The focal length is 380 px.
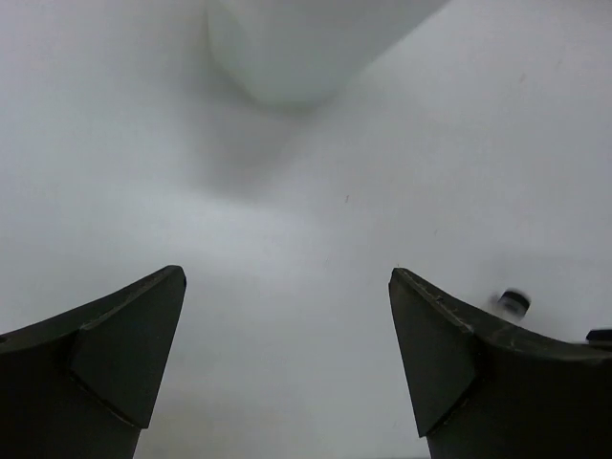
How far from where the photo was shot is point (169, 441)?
1.087 feet

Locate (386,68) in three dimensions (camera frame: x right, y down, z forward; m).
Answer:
(0.100, -0.186, 0.423)

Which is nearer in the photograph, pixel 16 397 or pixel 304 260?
pixel 16 397

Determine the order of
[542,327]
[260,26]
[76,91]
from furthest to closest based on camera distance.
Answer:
[542,327] → [76,91] → [260,26]

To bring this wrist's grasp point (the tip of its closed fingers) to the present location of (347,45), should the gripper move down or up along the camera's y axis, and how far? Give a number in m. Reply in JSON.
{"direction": "up", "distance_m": 0.158}

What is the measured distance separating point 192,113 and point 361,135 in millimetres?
177

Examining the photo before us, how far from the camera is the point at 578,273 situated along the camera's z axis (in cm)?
49.1

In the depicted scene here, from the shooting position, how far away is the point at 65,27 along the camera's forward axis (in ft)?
1.07

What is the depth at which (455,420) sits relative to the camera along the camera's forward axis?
0.287ft

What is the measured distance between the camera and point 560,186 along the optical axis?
0.49m

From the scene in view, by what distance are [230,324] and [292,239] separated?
0.331 feet

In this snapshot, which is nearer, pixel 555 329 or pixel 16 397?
pixel 16 397

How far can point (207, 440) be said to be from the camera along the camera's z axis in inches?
13.41

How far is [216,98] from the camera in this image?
363mm

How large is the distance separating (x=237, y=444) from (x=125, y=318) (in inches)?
11.89

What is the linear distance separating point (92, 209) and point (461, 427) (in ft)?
1.08

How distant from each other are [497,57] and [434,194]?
0.681 ft

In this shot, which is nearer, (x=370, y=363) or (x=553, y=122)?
(x=370, y=363)

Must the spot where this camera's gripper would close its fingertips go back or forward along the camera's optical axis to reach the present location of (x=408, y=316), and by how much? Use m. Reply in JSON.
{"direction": "back", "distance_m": 0.025}

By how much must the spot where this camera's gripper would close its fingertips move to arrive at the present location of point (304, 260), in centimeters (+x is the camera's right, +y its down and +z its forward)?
(1.1, 1.1, 23.0)

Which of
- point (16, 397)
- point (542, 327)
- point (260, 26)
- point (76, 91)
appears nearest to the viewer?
point (16, 397)

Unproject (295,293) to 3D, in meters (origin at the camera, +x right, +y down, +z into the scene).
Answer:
(-0.004, 0.060, 0.374)

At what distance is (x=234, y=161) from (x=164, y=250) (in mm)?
107

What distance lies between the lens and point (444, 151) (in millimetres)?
439

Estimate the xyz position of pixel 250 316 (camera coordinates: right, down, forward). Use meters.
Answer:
(-0.047, 0.079, 0.360)

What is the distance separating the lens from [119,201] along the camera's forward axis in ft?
1.09

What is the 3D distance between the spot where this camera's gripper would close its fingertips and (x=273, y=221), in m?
0.23
